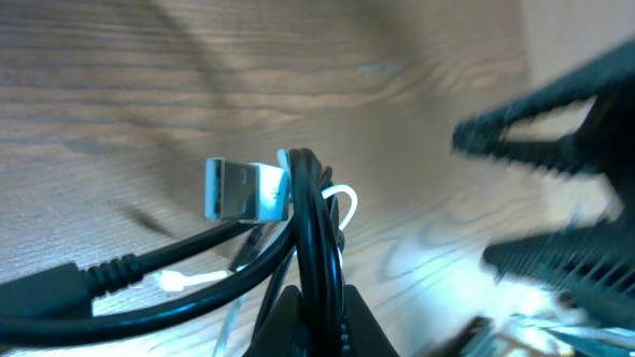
### Determine whether the spot at 392,83 or the spot at 135,96 is closer to the camera.
the spot at 135,96

### Relative to the camera, is the spot at 604,232 nearer than the spot at 380,100?
yes

### Find how much deeper the spot at 465,166 is than the spot at 374,341 in this image.
51.4 cm

